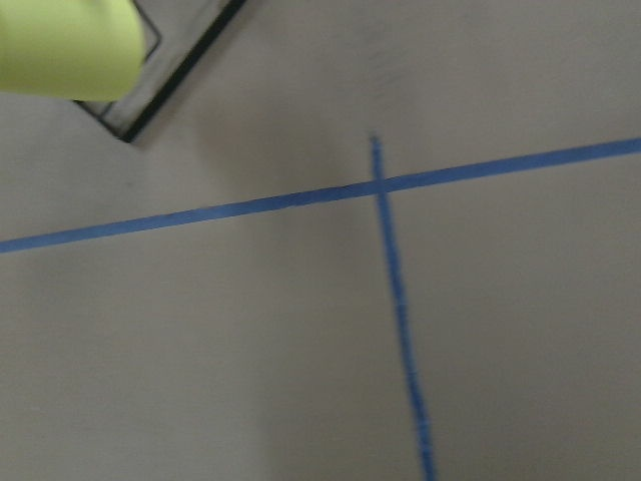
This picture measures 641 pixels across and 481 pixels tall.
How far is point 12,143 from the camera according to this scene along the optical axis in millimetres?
400

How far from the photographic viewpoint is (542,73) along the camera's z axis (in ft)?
1.045

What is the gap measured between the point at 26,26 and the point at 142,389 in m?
0.259

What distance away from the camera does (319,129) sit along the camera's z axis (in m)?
0.347

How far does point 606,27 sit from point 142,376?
41.8cm

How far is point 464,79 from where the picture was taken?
32.9 cm

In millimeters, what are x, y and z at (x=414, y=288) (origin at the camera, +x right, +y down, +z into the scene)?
(65, 31, 326)

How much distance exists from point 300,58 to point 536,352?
268 millimetres

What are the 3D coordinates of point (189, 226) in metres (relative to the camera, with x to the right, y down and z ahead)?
(-0.102, -0.013, 0.363)

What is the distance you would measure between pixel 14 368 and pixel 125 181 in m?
0.183

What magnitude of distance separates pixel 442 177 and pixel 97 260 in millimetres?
277

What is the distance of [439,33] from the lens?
13.16 inches

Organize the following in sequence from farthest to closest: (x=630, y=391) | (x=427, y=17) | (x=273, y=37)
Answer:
1. (x=273, y=37)
2. (x=427, y=17)
3. (x=630, y=391)

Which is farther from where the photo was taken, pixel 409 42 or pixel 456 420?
pixel 409 42

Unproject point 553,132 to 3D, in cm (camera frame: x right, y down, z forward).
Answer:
(15.7, -7.5, 31.5)

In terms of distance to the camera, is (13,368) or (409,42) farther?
(13,368)

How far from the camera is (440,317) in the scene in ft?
1.055

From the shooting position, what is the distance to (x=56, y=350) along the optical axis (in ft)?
1.245

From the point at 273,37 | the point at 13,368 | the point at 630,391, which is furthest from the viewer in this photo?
the point at 13,368

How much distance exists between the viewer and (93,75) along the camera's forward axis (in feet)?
0.876

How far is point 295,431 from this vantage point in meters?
0.337

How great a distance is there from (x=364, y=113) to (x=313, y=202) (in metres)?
0.075
